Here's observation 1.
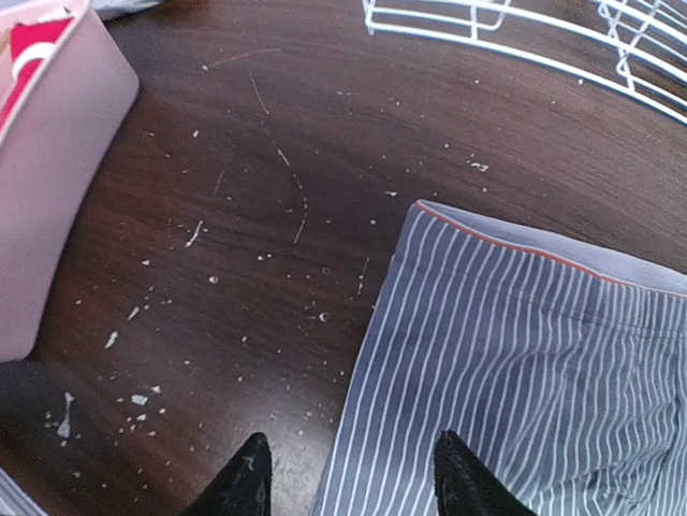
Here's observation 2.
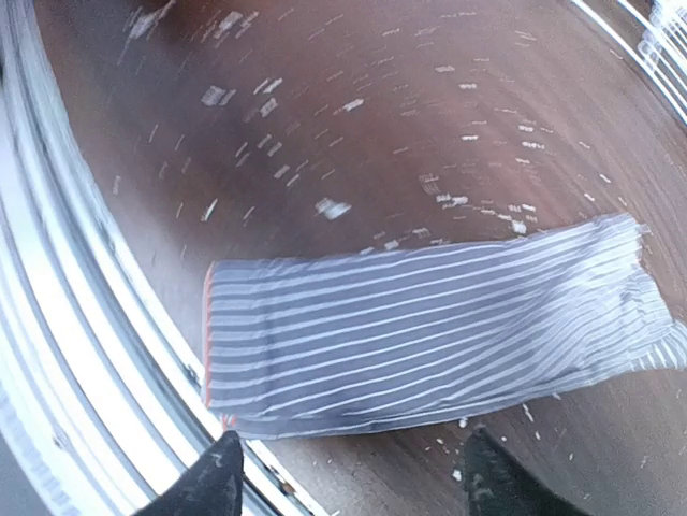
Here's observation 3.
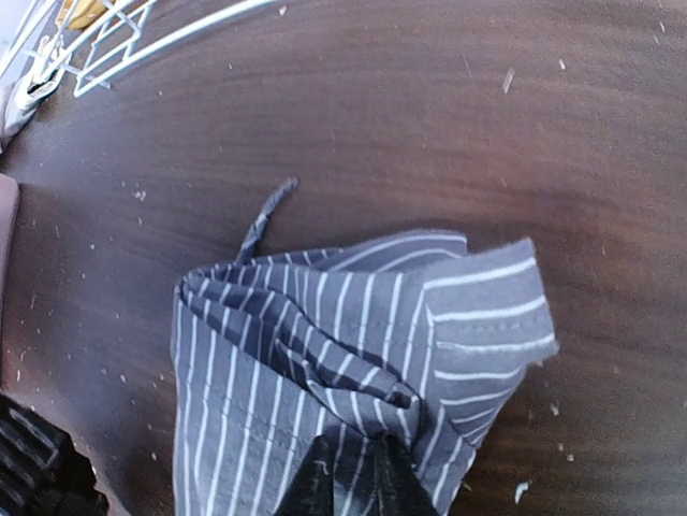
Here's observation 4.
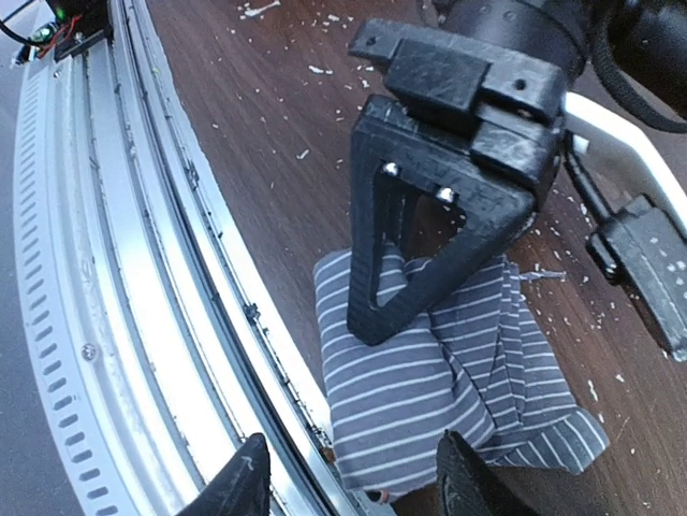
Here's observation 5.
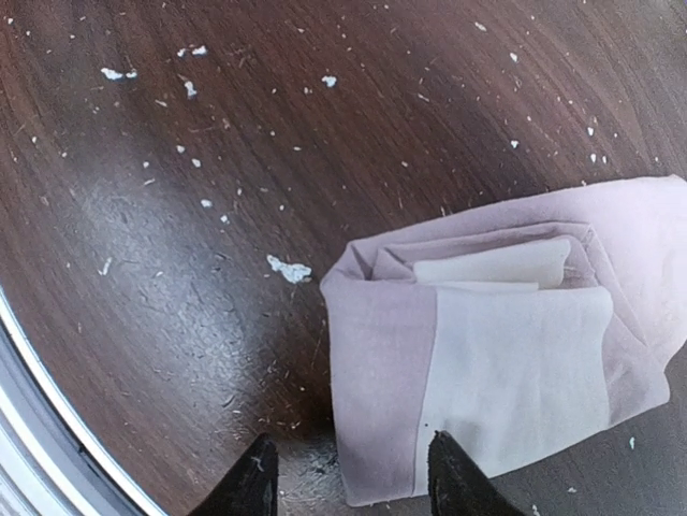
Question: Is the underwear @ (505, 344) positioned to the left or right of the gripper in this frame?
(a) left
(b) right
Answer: b

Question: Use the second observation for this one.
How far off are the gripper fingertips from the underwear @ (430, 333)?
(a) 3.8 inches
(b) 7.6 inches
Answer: a

